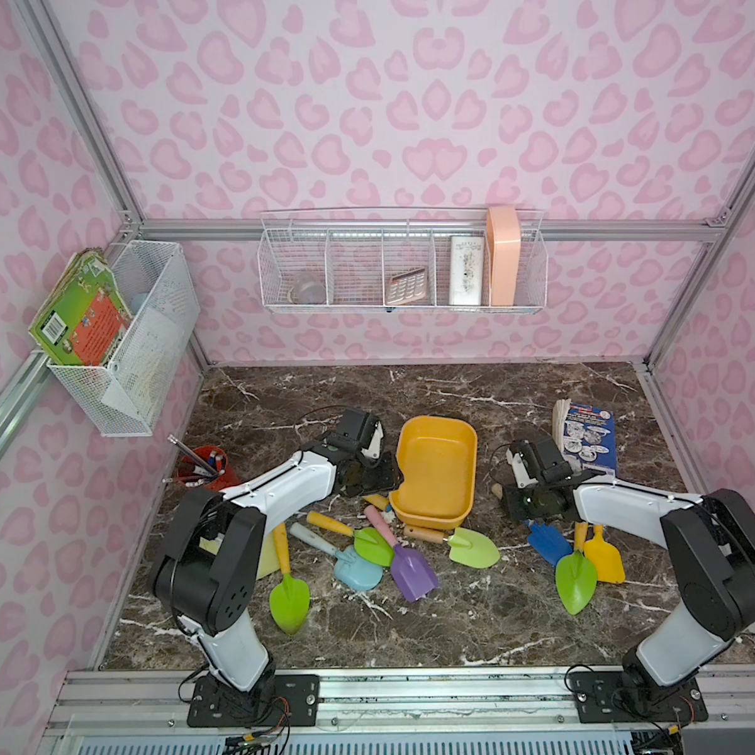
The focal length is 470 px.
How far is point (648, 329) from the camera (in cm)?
120.6
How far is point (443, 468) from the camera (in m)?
1.034
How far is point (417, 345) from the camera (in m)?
1.240
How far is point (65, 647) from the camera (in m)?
0.778
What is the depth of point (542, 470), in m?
0.765
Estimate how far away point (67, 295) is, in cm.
68.5
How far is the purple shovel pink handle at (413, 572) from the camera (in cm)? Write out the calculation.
Physical size ≈ 9.5 cm
Edges: (401, 547), (425, 596)
Size in pixels = √((425 - 401)² + (596 - 547)²) = 55 px
Distance = focal length × physical size / size in pixels = 470 × 9.5 / 55 = 81.2 cm
